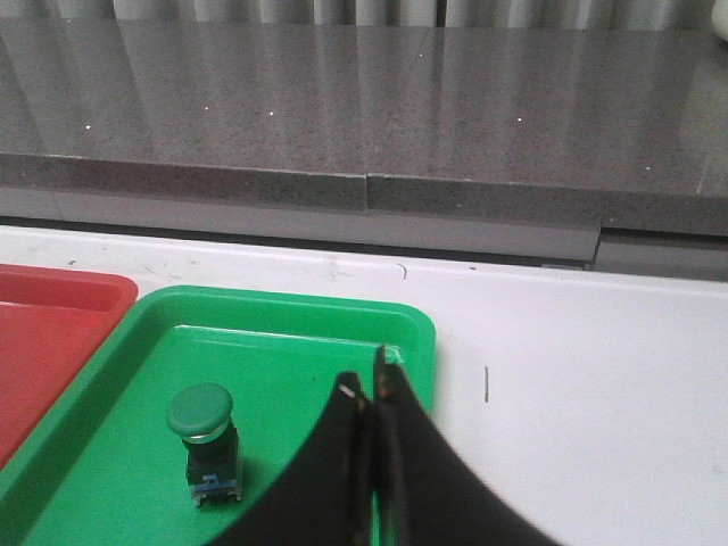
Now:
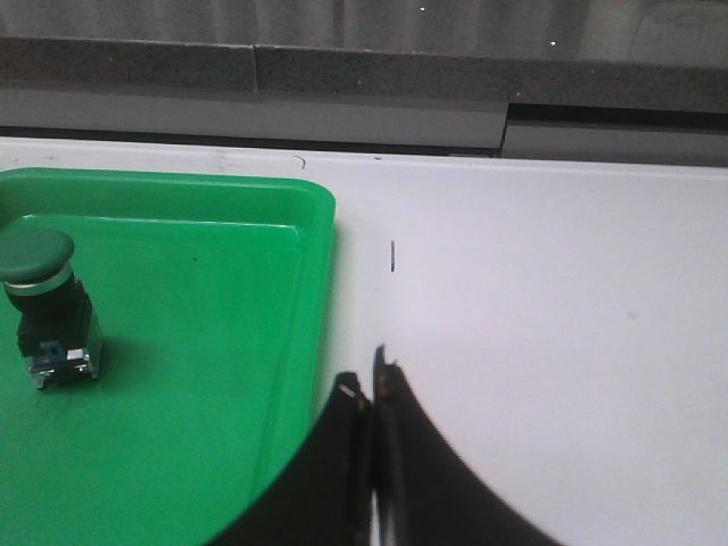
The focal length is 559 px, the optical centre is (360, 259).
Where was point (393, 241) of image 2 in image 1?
[486, 367]
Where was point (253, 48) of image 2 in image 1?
[365, 177]
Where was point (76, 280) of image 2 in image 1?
[231, 424]
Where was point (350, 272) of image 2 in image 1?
[448, 399]
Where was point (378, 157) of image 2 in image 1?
[473, 266]
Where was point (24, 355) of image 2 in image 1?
[189, 484]
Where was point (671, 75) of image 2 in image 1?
out of view
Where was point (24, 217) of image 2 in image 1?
[175, 328]
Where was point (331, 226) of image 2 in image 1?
[432, 359]
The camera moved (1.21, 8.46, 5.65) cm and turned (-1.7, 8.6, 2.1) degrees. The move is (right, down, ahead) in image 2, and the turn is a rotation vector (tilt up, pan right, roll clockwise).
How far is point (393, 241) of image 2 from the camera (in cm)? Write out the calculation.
In image 1: (486, 367)
Lens distortion: small
With the camera's turn undone = (486, 367) rotated by (1.7, -8.6, -2.1) degrees = (403, 345)
Parallax in y = 345 − 241 = 104 px
Pixels from centre = 345 − 259 = 86 px
Depth = (focal length × move down − pixels from centre × move ahead) / parallax = (559 × 8.46 − 86 × 5.65) / 104 = (4729.14 − 485.9) / 104 = 4243.24 / 104 = 40.8 cm
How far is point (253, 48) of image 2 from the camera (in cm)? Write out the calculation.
In image 1: (365, 177)
Lens distortion: small
With the camera's turn undone = (365, 177) rotated by (1.7, -8.6, -2.1) degrees = (277, 160)
Parallax in y = 160 − 48 = 112 px
Pixels from centre = 160 − 259 = -99 px
Depth = (focal length × move down − pixels from centre × move ahead) / parallax = (559 × 8.46 − (-99) × 5.65) / 112 = (4729.14 − (-559.35)) / 112 = 5288.49 / 112 = 47.2 cm
